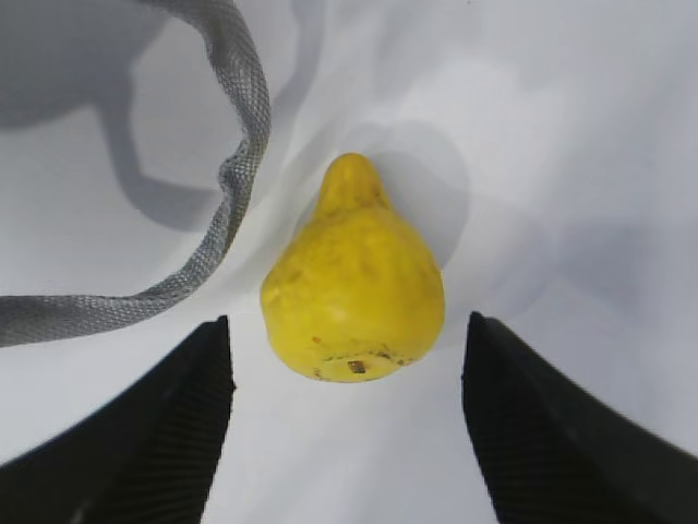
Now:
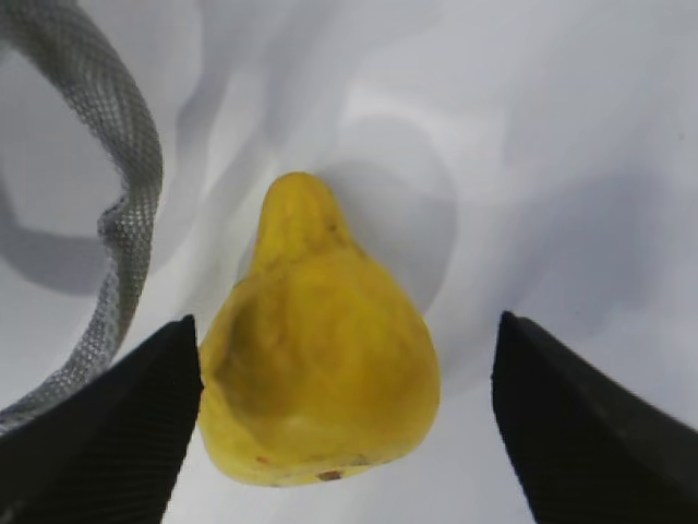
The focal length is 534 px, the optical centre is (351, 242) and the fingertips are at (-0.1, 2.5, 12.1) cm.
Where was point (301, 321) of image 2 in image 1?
[354, 247]
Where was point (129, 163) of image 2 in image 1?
[250, 126]
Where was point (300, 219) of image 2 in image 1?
[353, 185]
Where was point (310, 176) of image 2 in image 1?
[363, 157]
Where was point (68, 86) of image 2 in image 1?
[220, 68]
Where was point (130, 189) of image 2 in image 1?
[249, 145]
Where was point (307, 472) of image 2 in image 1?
[344, 356]
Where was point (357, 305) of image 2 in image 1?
[393, 241]
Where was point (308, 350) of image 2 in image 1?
[357, 265]
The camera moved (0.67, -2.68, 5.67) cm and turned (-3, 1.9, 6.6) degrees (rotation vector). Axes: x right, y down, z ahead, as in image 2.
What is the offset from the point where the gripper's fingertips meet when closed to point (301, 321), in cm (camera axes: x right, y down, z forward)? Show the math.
Match in image 1: (354, 247)
Lens distortion: small
Corrected for the turn = (354, 247) rotated by (3, -1.9, -6.6) degrees = (335, 220)
Shift in y = 220 - 321 = -101 px
Pixels from centre = 220 - 242 = -22 px
Depth = (focal length * move down - pixels from centre * move ahead) / shift = (534 * (-2.68) - (-22) * 5.67) / (-101) = (-1431.12 - (-124.74)) / (-101) = -1306.38 / (-101) = 12.9 cm
Right of the camera = (x - centre x) * depth / focal length = (301 - 351) * 12.9 / 534 = -1.2 cm
Down from the camera = (y - centre y) * depth / focal length = (321 - 242) * 12.9 / 534 = 1.9 cm
From the fingertips = (right, down, depth) - fingertips = (-1.2, 1.9, 12.9) - (-0.1, 2.5, 12.1) = (-1.1, -0.6, 0.8) cm
If I closed now, would that point be between the fingertips? maybe
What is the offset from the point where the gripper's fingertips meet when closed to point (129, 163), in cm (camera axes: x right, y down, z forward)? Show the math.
Match in image 1: (250, 126)
Lens distortion: small
Corrected for the turn = (250, 126) rotated by (3, -1.9, -6.6) degrees = (216, 109)
Shift in x = 216 - 129 = 87 px
Pixels from centre = 216 - 351 = -135 px
Depth = (focal length * move right - pixels from centre * move ahead) / shift = (534 * 0.67 - (-135) * 5.67) / 87 = (357.78 - (-765.45)) / 87 = 1123.23 / 87 = 12.9 cm
Right of the camera = (x - centre x) * depth / focal length = (129 - 351) * 12.9 / 534 = -5.4 cm
Down from the camera = (y - centre y) * depth / focal length = (163 - 242) * 12.9 / 534 = -1.9 cm
From the fingertips = (right, down, depth) - fingertips = (-5.4, -1.9, 12.9) - (-0.1, 2.5, 12.1) = (-5.3, -4.4, 0.8) cm
If I closed now, would that point be between the fingertips? no
